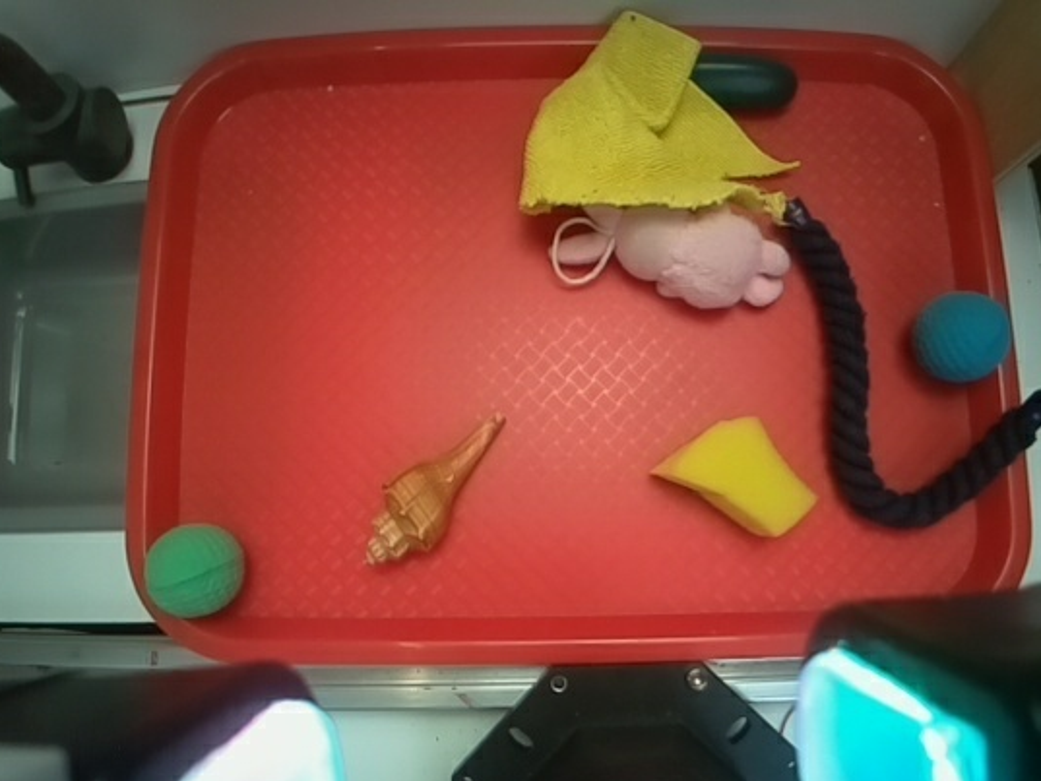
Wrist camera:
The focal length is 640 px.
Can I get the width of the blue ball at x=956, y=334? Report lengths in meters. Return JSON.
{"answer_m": 0.042}
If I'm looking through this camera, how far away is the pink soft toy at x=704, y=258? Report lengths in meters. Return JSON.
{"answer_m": 0.277}
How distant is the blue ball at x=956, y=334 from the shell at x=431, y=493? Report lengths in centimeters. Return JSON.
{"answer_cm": 24.3}
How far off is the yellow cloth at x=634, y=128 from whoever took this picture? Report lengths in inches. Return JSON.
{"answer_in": 11.0}
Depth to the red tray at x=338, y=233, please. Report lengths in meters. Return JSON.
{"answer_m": 0.302}
